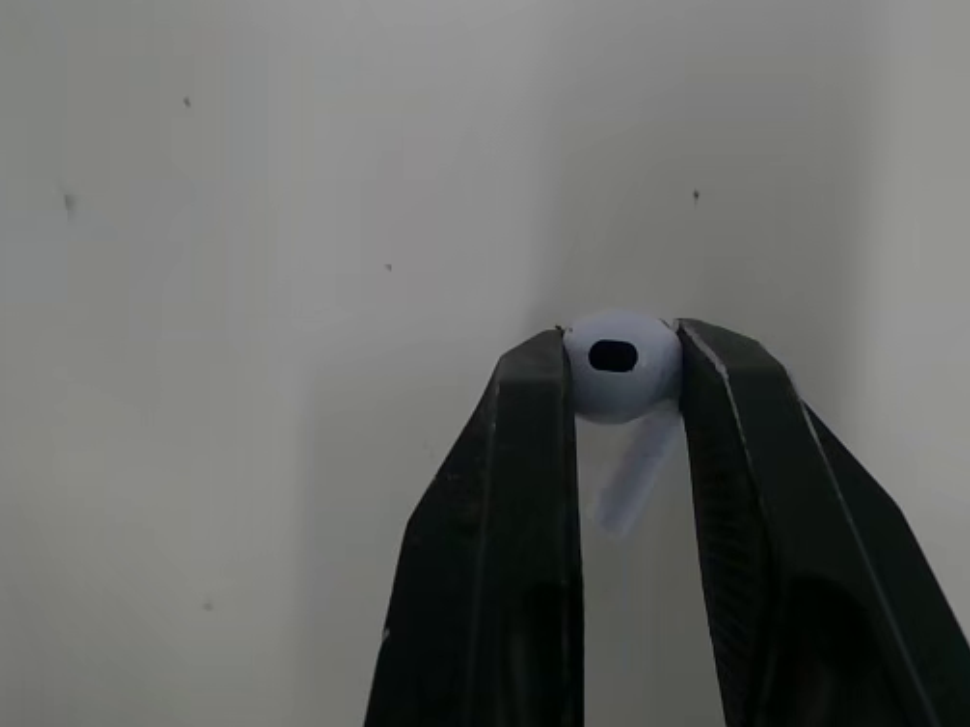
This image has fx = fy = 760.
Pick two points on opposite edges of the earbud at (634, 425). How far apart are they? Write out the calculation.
Actual size ≈ 2.7 cm
Endpoints: (616, 311), (647, 499)
Size in the image = √((647 - 616)² + (499 - 311)²) = 191 px
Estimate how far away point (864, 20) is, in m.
0.10
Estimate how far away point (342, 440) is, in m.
0.11
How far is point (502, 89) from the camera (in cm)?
10.4
